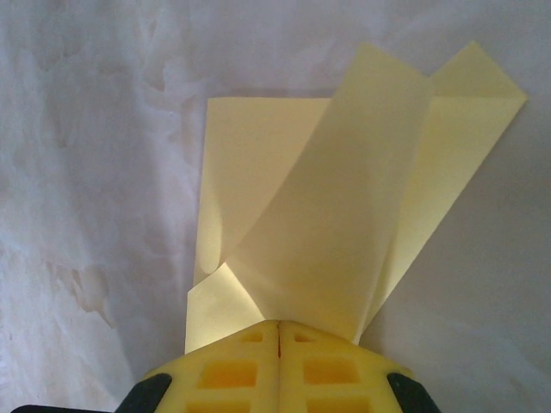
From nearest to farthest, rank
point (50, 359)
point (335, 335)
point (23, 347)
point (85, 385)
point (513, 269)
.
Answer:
point (513, 269), point (335, 335), point (85, 385), point (50, 359), point (23, 347)

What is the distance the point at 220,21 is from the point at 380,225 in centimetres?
7.6

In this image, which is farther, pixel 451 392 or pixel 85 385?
pixel 85 385

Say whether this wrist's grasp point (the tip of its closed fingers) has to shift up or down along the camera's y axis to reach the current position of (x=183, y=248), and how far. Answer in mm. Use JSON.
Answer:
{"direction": "up", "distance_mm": 22}

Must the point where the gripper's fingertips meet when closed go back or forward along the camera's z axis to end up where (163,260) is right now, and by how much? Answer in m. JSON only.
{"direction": "forward", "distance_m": 0.035}

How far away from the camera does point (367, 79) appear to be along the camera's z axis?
7.4 centimetres

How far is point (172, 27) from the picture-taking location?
11.4 centimetres

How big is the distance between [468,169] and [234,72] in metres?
0.068

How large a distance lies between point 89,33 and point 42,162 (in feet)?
0.279

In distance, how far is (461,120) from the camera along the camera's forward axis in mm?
64

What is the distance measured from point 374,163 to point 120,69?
0.115 meters

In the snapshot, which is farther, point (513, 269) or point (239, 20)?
point (239, 20)

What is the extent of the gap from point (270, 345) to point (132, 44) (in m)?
0.122

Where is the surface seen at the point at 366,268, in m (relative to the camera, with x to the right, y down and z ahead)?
(0.021, 0.013, 0.077)

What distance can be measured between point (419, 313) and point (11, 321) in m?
0.300

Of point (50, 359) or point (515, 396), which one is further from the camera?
point (50, 359)

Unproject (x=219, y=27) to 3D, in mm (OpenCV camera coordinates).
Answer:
(-17, -55, 101)

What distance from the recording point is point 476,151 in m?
0.063

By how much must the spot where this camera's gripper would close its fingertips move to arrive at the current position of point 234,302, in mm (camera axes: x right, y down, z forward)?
(-13, -7, 10)

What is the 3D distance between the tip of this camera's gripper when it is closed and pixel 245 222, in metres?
0.033

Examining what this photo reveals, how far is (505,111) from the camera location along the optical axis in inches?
2.37

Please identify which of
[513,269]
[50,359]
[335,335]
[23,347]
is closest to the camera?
[513,269]

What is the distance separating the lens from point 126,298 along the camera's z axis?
0.482ft

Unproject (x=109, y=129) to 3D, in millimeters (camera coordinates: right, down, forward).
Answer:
(-71, -35, 144)

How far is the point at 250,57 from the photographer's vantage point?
0.311 ft

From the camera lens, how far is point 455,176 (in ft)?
0.214

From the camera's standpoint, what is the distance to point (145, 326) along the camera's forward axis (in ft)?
0.456
